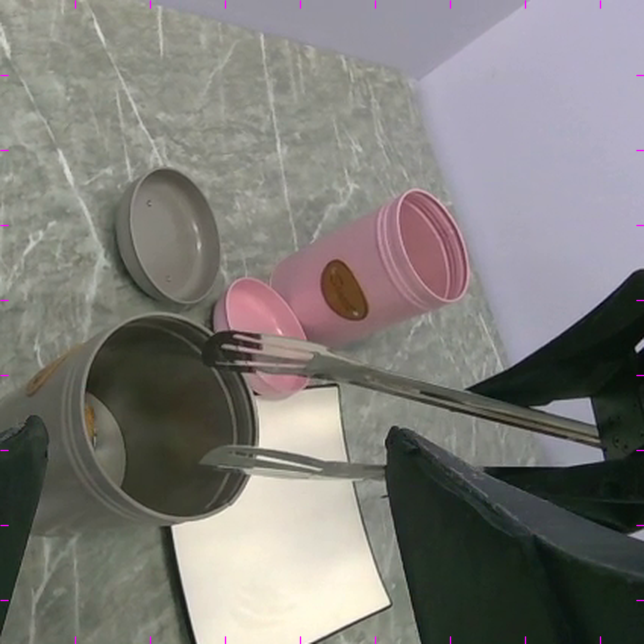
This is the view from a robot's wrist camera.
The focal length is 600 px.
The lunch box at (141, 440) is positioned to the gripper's left.
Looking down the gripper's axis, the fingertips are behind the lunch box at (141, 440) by 14 centimetres.
